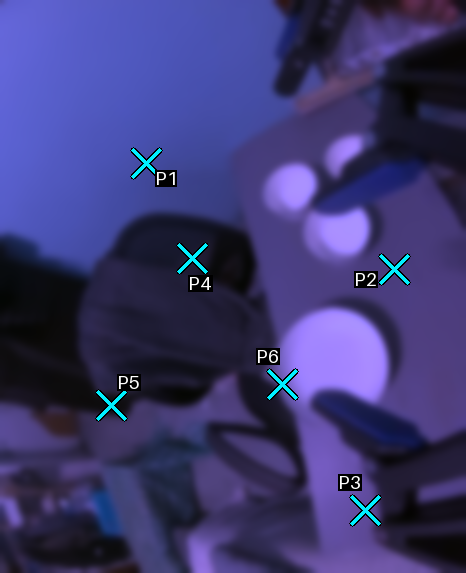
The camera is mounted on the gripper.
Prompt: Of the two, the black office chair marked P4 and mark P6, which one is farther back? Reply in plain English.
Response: It would be the black office chair marked P4.

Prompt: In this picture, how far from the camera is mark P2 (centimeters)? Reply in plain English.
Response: I'd estimate 37.1 cm.

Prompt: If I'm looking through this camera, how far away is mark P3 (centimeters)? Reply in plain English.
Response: Roughly 28.1 cm.

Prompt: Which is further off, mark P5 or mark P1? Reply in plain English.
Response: mark P5

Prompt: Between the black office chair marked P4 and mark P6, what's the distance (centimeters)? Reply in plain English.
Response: About 34.4 cm, straight-line.

